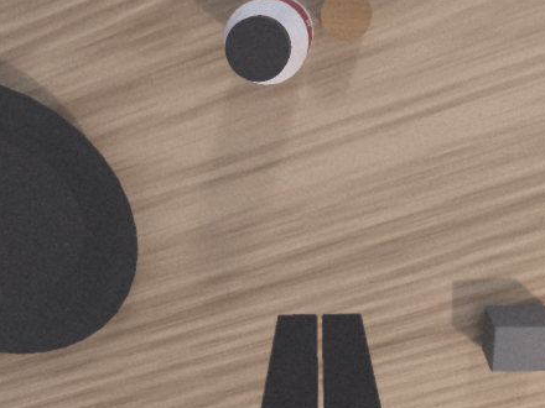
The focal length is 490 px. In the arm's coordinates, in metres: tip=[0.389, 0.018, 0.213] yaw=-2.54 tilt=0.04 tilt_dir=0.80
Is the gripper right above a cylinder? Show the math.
Cylinder: at (346, 14)
Where the gripper would land: (331, 106)
Gap right in the picture ≈ 0.009 m
Gap up in the picture ≈ 0.061 m
Picture right, in the arm's axes = (cos(yaw), sin(yaw)) = (cos(-2.54), sin(-2.54)) = (-0.824, -0.566)
Picture up, in the arm's axes = (-sin(yaw), cos(yaw)) = (0.566, -0.824)
Move = gap right × picture right + gap up × picture up = 0.009 × (-0.824, -0.566) + 0.061 × (0.566, -0.824) = (0.027, -0.055) m
Goal = tip + move = (0.389, 0.018) + (0.027, -0.055) = (0.416, -0.037) m
Distance to move = √(0.027² + (-0.055)²) = 0.061 m
Lined up (within 0.02 m)? 0.061 ≥ 0.02, so no
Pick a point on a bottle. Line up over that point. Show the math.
Bottle: at (268, 40)
Where the gripper would land: (331, 106)
Gap right in the picture ≈ -0.027 m
Gap up in the picture ≈ 0.054 m
Picture right, in the arm's axes = (cos(yaw), sin(yaw)) = (cos(-2.54), sin(-2.54)) = (-0.824, -0.566)
Picture up, in the arm's axes = (-sin(yaw), cos(yaw)) = (0.566, -0.824)
Move = gap right × picture right + gap up × picture up = -0.027 × (-0.824, -0.566) + 0.054 × (0.566, -0.824) = (0.053, -0.029) m
Goal = tip + move = (0.389, 0.018) + (0.053, -0.029) = (0.442, -0.011) m
Distance to move = √(0.053² + (-0.029)²) = 0.060 m
Lined up to begin with (within 0.02 m)? 0.060 ≥ 0.02, so no
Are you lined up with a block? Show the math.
Block: at (519, 338)
Where the gripper would land: (331, 106)
Gap right in the picture ≈ 0.136 m
Gap up in the picture ≈ -0.168 m
Picture right, in the arm's axes = (cos(yaw), sin(yaw)) = (cos(-2.54), sin(-2.54)) = (-0.824, -0.566)
Picture up, in the arm's axes = (-sin(yaw), cos(yaw)) = (0.566, -0.824)
Move = gap right × picture right + gap up × picture up = 0.136 × (-0.824, -0.566) + (-0.168) × (0.566, -0.824) = (-0.207, 0.061) m
Goal = tip + move = (0.389, 0.018) + (-0.207, 0.061) = (0.182, 0.079) m
Distance to move = √((-0.207)² + 0.061²) = 0.216 m
Lined up (within 0.02 m)? 0.216 ≥ 0.02, so no
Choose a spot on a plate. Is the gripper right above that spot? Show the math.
Plate: at (15, 221)
Where the gripper would land: (331, 106)
Gap right in the picture ≈ -0.238 m
Gap up in the picture ≈ -0.087 m
Picture right, in the arm's axes = (cos(yaw), sin(yaw)) = (cos(-2.54), sin(-2.54)) = (-0.824, -0.566)
Picture up, in the arm's axes = (-sin(yaw), cos(yaw)) = (0.566, -0.824)
Move = gap right × picture right + gap up × picture up = -0.238 × (-0.824, -0.566) + (-0.087) × (0.566, -0.824) = (0.147, 0.206) m
Goal = tip + move = (0.389, 0.018) + (0.147, 0.206) = (0.536, 0.224) m
Distance to move = √(0.147² + 0.206²) = 0.253 m
Lined up (within 0.02 m)? 0.253 ≥ 0.02, so no
